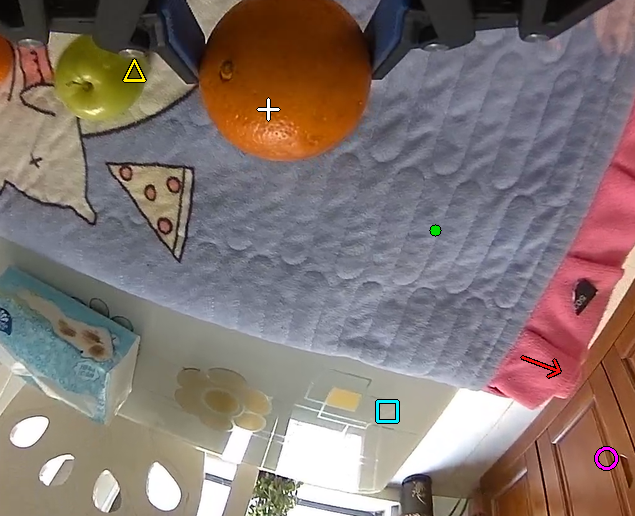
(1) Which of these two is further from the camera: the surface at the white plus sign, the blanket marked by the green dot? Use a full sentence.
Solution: In this photo, of the surface at the white plus sign and the blanket marked by the green dot, the more distant one is the blanket marked by the green dot.
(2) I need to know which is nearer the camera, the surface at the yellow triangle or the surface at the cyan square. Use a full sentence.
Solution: In this photo, of the surface at the yellow triangle and the surface at the cyan square, the one closer to the camera is the surface at the yellow triangle.
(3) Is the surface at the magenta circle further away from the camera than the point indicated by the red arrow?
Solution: yep
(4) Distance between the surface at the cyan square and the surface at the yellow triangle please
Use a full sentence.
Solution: The distance of the surface at the cyan square from the surface at the yellow triangle is about 298 millimetres.
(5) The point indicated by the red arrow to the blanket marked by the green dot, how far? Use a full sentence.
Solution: The vector from the point indicated by the red arrow to the blanket marked by the green dot has a length of 116 millimetres.
